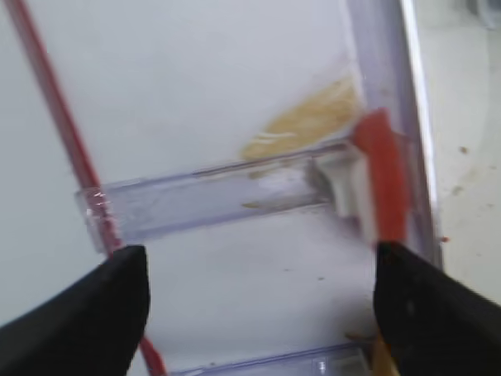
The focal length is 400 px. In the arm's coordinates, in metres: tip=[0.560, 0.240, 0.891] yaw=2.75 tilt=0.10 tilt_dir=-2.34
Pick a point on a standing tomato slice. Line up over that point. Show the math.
Standing tomato slice: pixel (384, 182)
Going straight down, the gripper lands at: (252, 171)
Gap right in the image ~ 0.057 m
Gap up in the image ~ 0.009 m, after correcting for the viewing angle (in raw pixels, the point is below the landing spot)
Image right, in the arm's axes = (cos(yaw), sin(yaw)) = (cos(2.75), sin(2.75)) = (-0.924, 0.382)
Image up, in the arm's axes = (-sin(yaw), cos(yaw)) = (-0.382, -0.924)
Move = gap right * image right + gap up * image up = 0.057 * (-0.924, 0.382) + 0.009 * (-0.382, -0.924) = (-0.056, 0.013) m
Goal = tip + move = (0.560, 0.240) + (-0.056, 0.013) = (0.504, 0.253) m
Length of the move = sqrt((-0.056)**2 + 0.013**2) = 0.057 m
Lined up already (within 0.02 m)? 0.057 >= 0.02, so no
